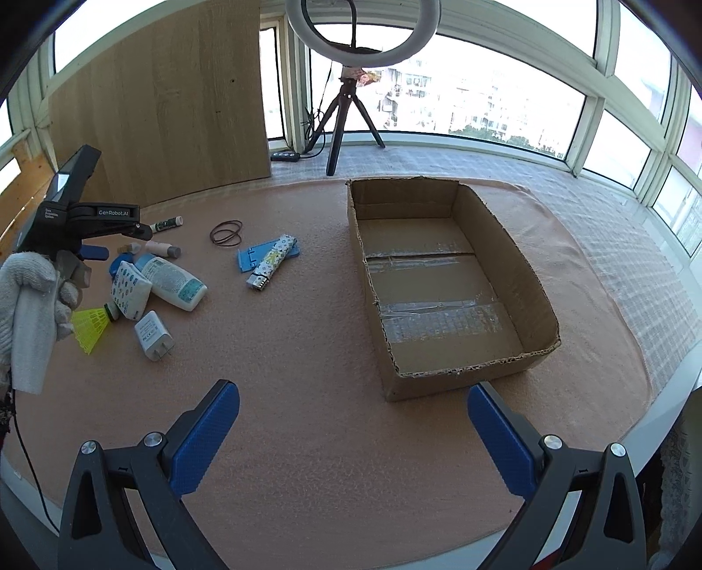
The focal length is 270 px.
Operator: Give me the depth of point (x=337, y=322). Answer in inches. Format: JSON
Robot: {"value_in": 10.7}
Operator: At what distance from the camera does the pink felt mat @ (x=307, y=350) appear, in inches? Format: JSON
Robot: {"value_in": 9.9}
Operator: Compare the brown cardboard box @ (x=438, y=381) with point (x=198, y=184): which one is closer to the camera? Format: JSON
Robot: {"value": "brown cardboard box @ (x=438, y=381)"}
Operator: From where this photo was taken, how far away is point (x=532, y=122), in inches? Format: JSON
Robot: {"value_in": 21.1}
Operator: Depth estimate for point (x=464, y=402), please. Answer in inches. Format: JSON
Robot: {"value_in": 8.7}
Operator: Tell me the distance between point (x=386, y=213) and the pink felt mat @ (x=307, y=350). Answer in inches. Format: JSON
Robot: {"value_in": 8.7}
